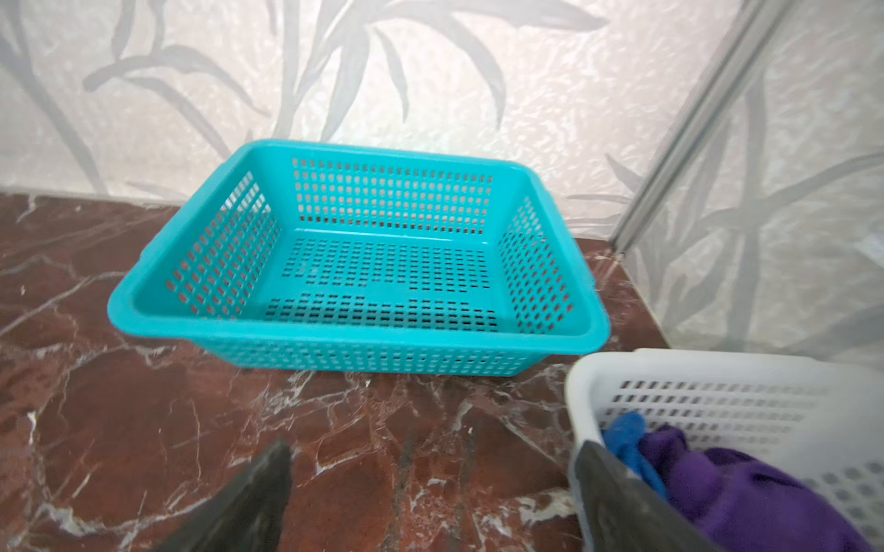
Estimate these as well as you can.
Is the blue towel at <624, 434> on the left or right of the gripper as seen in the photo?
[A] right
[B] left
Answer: [A] right
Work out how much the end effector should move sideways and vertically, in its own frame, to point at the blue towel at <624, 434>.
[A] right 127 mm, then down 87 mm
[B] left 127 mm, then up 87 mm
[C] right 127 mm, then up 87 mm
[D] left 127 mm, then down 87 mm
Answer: [A] right 127 mm, then down 87 mm
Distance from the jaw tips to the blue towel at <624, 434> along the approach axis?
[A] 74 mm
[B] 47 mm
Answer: [A] 74 mm
